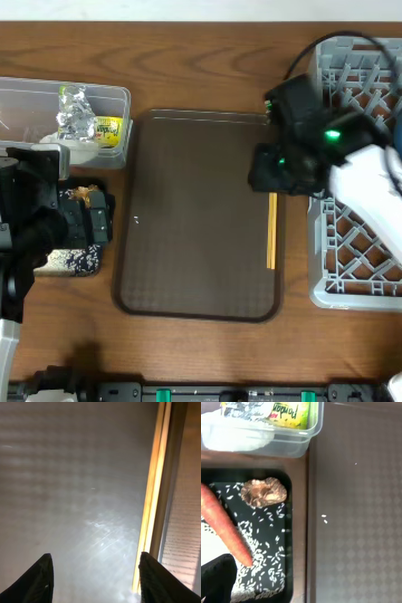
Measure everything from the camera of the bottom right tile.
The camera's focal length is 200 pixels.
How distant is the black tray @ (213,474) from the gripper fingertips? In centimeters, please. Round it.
26 centimeters
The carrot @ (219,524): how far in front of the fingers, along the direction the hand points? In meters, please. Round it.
0.15 meters
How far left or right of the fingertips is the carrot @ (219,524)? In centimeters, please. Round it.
left 15 centimeters
